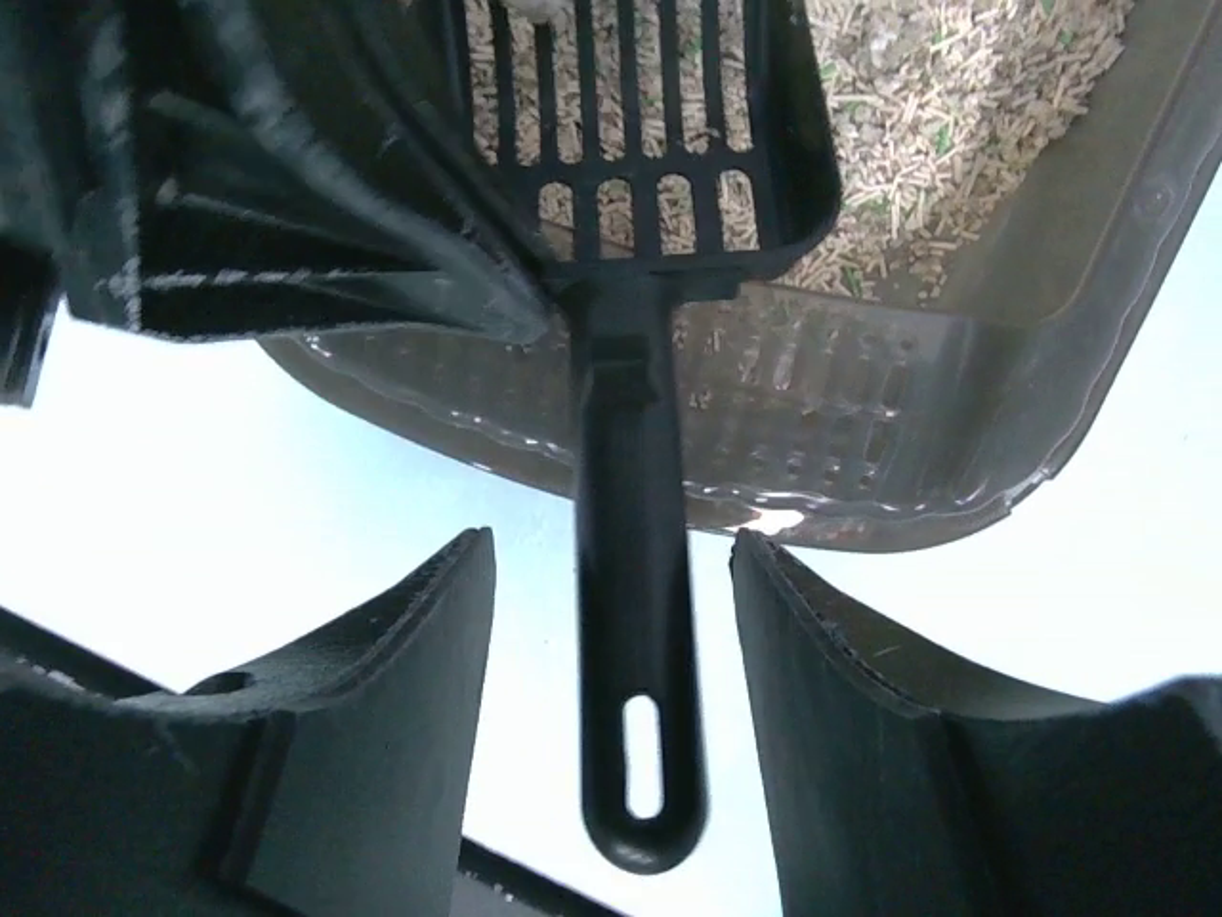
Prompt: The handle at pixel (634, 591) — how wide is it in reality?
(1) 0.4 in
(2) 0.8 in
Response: (2)

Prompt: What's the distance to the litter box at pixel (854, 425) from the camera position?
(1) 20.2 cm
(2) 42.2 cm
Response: (1)

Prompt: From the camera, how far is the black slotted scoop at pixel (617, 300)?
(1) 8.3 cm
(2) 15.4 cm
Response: (2)

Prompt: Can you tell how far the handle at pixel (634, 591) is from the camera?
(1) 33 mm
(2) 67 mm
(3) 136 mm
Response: (3)

